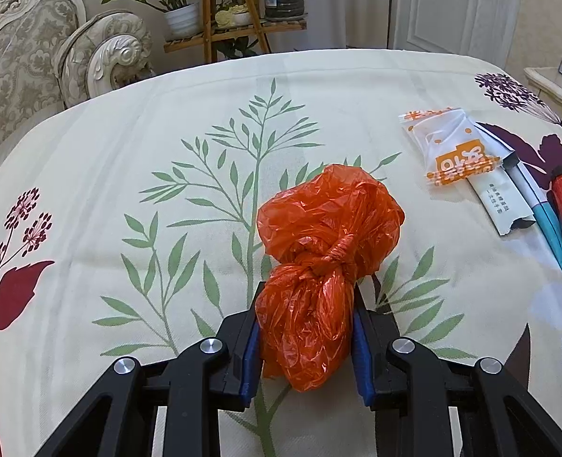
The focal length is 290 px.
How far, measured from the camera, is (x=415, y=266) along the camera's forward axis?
13.1cm

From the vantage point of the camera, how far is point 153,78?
1.077ft

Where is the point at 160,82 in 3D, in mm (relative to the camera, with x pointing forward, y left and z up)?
(313, 156, 181)

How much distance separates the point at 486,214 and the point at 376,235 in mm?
96

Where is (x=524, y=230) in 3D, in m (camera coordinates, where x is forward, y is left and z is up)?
(0.131, -0.147, -0.002)

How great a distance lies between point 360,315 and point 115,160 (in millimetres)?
227

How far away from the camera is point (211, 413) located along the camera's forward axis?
5.9 centimetres

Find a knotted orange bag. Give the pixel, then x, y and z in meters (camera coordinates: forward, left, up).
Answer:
(324, 264), at (0.095, -0.014, -0.012)

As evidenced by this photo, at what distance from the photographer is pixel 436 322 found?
112mm

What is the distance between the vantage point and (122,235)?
0.163 m

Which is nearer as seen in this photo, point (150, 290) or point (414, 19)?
point (150, 290)

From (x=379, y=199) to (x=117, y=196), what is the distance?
0.580 ft

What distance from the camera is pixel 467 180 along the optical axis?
16.0 cm

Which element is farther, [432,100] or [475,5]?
[475,5]

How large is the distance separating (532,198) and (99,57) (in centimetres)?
96.6

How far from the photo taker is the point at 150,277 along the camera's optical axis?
0.143 meters

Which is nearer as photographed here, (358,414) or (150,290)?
(358,414)

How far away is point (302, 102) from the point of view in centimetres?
23.4
